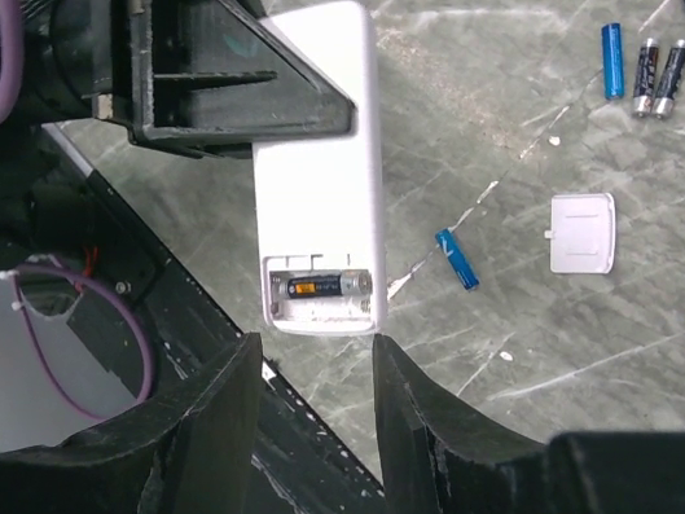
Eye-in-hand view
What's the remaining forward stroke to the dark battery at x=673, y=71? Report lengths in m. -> Around 0.199m forward.
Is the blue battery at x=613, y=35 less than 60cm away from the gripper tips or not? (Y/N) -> Y
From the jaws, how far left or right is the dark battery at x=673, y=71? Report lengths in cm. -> For the dark battery at x=673, y=71: 20.0cm to the right.
